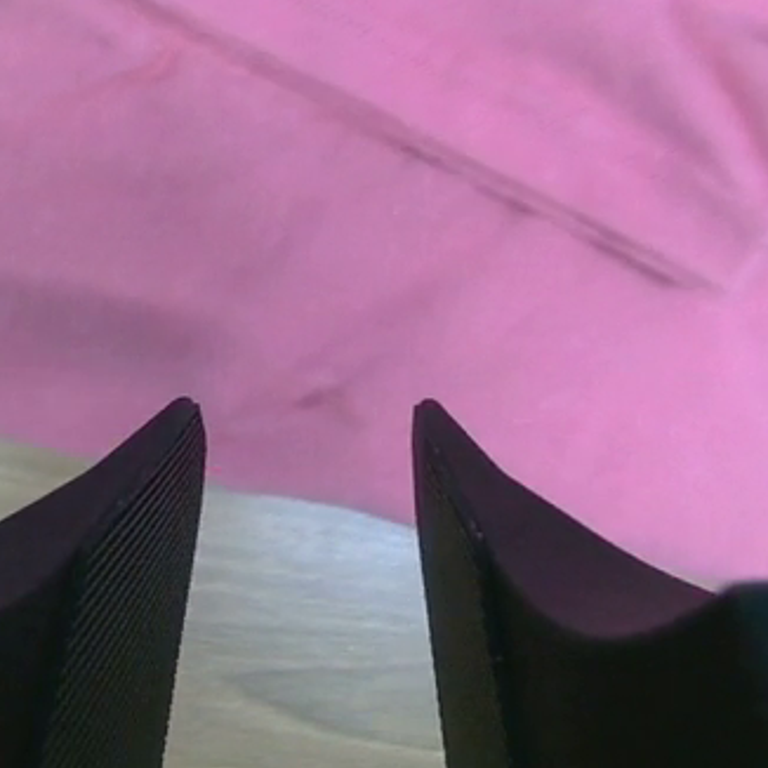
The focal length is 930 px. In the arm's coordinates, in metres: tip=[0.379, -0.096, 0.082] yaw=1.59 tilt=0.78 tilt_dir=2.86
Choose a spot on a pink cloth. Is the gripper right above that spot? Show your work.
Pink cloth: at (608, 90)
Where the gripper would land: (229, 333)
Gap right in the picture ≈ 0.094 m
Gap up in the picture ≈ 0.057 m
Picture right, in the arm's axes = (cos(yaw), sin(yaw)) = (cos(1.59), sin(1.59)) = (-0.019, 1.000)
Picture up, in the arm's axes = (-sin(yaw), cos(yaw)) = (-1.000, -0.019)
Move = gap right · picture right + gap up · picture up = 0.094 · (-0.019, 1.000) + 0.057 · (-1.000, -0.019) = (-0.059, 0.093) m
Target = tip + move = (0.379, -0.096) + (-0.059, 0.093) = (0.320, -0.003) m
Length of the move = √((-0.059)² + 0.093²) = 0.110 m
Lined up (within 0.02 m)? 0.110 ≥ 0.02, so no
